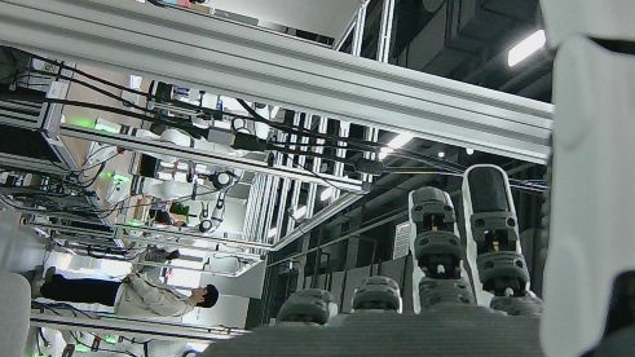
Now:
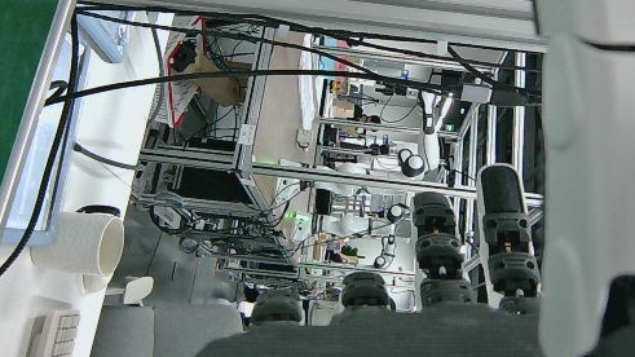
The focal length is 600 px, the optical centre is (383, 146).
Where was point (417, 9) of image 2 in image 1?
[169, 61]
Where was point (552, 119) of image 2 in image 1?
moved
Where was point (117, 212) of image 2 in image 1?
out of view
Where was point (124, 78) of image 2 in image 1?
out of view
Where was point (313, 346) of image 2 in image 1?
on the gripper
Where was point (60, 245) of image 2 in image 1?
out of view
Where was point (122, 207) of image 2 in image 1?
out of view
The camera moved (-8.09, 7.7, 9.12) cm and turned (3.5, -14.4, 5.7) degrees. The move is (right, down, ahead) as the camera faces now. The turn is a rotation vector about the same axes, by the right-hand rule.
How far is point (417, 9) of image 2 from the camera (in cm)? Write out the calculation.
Match in image 1: (169, 61)
Lens distortion: small
With the camera's turn undone = (169, 61) rotated by (-3.5, 14.4, -5.7) degrees = (324, 115)
Shift in y = 115 - 9 = 106 px
Pixels from centre = 115 - 146 = -31 px
Depth = (focal length × move down - pixels from centre × move ahead) / shift = (600 × 7.7 - (-31) × 9.12) / 106 = (4620 - (-282.72)) / 106 = 4902.72 / 106 = 46.3 cm
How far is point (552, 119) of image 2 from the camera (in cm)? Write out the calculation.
Match in image 1: it moved, so can't triangulate
Depth by eye ≈ 9.8 cm
